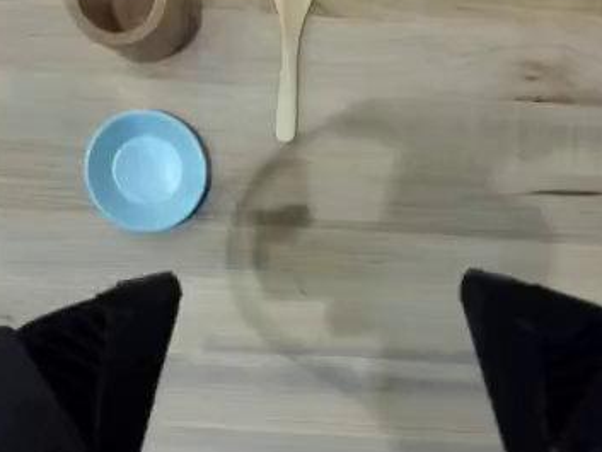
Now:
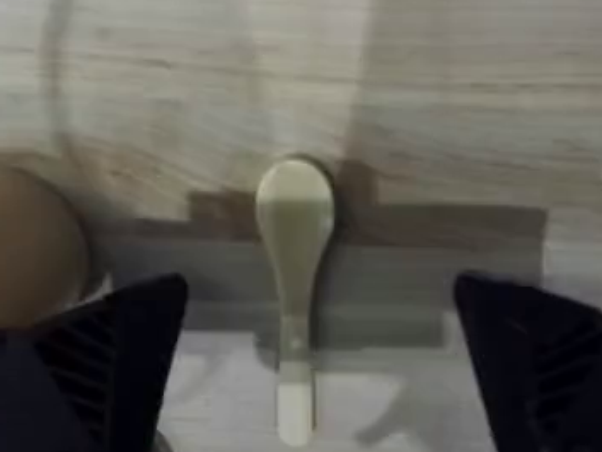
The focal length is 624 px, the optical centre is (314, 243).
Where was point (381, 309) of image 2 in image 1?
[334, 55]
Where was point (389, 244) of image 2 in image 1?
[339, 16]
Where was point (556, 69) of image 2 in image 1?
out of view
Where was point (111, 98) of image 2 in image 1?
out of view
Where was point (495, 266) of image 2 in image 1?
[391, 29]
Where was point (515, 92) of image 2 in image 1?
out of view
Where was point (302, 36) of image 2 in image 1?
out of view
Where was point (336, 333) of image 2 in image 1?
[310, 70]
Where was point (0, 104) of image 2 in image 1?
out of view
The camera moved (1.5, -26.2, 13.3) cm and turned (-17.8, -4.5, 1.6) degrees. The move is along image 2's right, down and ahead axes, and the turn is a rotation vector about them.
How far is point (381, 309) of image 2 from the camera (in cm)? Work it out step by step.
Same point in image 1: (334, 55)
Lens distortion: small
Corrected for the turn = (334, 55) rotated by (17.8, 4.5, -1.6) degrees = (382, -190)
Disparity in y = -190 - 309 = -499 px
Pixels from centre = -190 - 243 = -433 px
Depth = (focal length · move down - pixels from centre · move ahead) / disparity = (624 · (-26.2) - (-433) · 13.3) / (-499) = (-16348.8 - (-5758.9)) / (-499) = -10589.9 / (-499) = 21.2 cm
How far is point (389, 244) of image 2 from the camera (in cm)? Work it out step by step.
Same point in image 1: (339, 16)
Lens distortion: small
Corrected for the turn = (339, 16) rotated by (17.8, 4.5, -1.6) degrees = (388, -245)
Disparity in y = -245 - 244 = -489 px
Pixels from centre = -245 - 243 = -488 px
Depth = (focal length · move down - pixels from centre · move ahead) / disparity = (624 · (-26.2) - (-488) · 13.3) / (-489) = (-16348.8 - (-6490.4)) / (-489) = -9858.4 / (-489) = 20.2 cm
